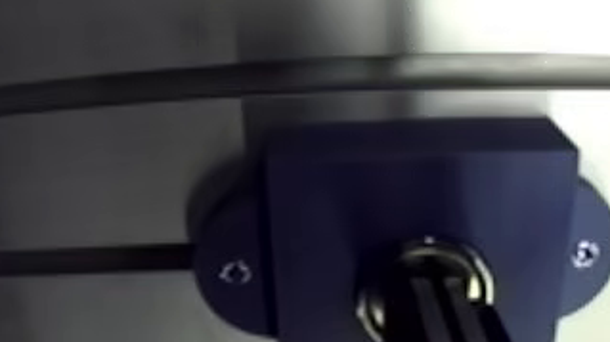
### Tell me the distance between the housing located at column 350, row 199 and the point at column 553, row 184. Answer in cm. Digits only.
4.9

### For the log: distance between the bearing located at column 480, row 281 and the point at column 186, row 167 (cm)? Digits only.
8.2

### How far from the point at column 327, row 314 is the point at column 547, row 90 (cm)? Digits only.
8.2

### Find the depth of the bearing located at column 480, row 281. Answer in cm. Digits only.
17.3

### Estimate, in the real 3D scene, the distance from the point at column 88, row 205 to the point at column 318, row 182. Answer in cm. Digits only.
6.9

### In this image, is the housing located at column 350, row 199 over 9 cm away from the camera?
Yes

